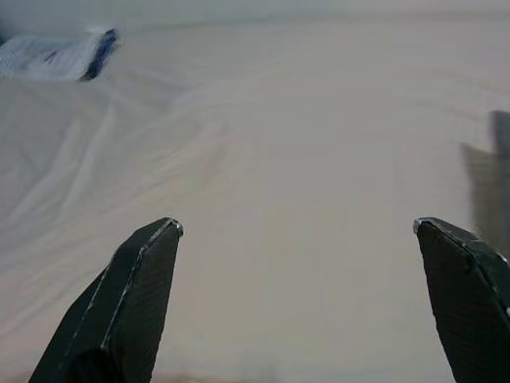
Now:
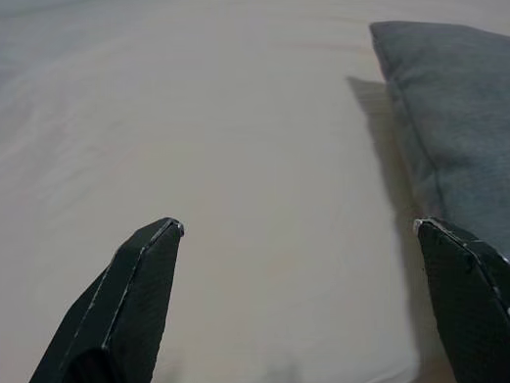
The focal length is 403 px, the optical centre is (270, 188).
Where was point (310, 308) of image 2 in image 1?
[388, 326]
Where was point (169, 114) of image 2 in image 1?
[296, 142]
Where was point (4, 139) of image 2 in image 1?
[168, 140]
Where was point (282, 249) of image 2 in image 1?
[373, 276]
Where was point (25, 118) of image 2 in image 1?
[184, 124]
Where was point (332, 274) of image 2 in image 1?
[409, 305]
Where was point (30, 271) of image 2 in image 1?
[189, 252]
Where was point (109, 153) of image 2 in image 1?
[247, 168]
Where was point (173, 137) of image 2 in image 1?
[297, 164]
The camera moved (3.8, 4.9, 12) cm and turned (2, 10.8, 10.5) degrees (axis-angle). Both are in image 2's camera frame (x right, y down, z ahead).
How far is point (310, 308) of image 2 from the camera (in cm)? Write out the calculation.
Match in image 1: (388, 326)
Lens distortion: small
Without the rotation = (388, 326) rotated by (-2, -10.8, -10.5) degrees = (334, 319)
Disparity in x = 334 − 310 = 24 px
Pixels from centre = 334 − 270 = 64 px
Depth = (focal length × move right − pixels from centre × move ahead) ÷ disparity = (403 × 3.8 − 64 × 12) ÷ 24 = (1531.4 − 768) ÷ 24 = 763.4 ÷ 24 = 31.8 cm
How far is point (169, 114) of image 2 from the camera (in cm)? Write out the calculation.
Match in image 1: (296, 142)
Lens distortion: small
Without the rotation = (296, 142) rotated by (-2, -10.8, -10.5) degrees = (213, 159)
Disparity in y = 159 − 114 = 45 px
Pixels from centre = 159 − 188 = -29 px
Depth = (focal length × move down − pixels from centre × move ahead) ÷ disparity = (403 × 4.9 − (-29) × 12) ÷ 45 = (1974.7 − (-348)) ÷ 45 = 2322.7 ÷ 45 = 51.6 cm
